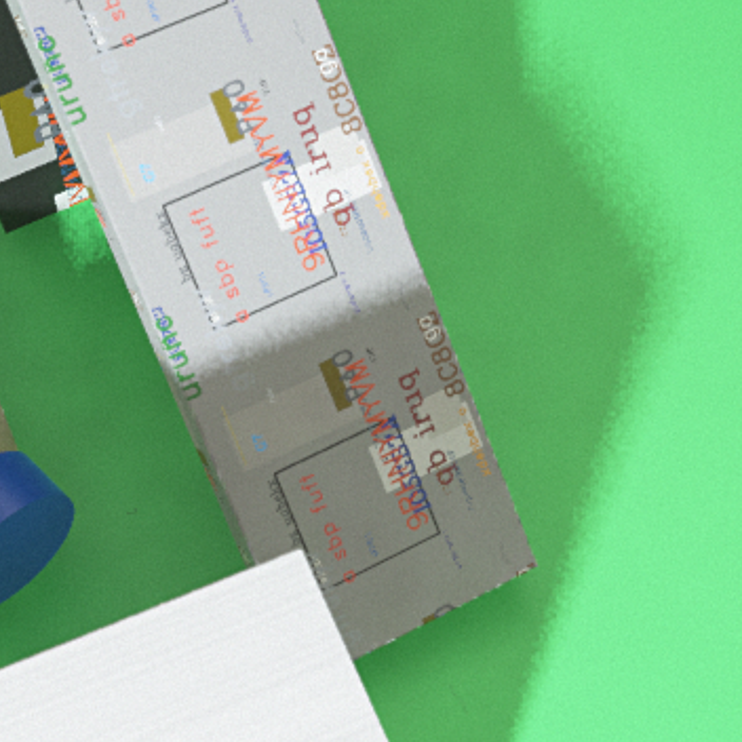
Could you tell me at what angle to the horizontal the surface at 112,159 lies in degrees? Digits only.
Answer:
40
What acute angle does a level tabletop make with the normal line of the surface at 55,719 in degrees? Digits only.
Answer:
90
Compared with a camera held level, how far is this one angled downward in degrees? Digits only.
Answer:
61
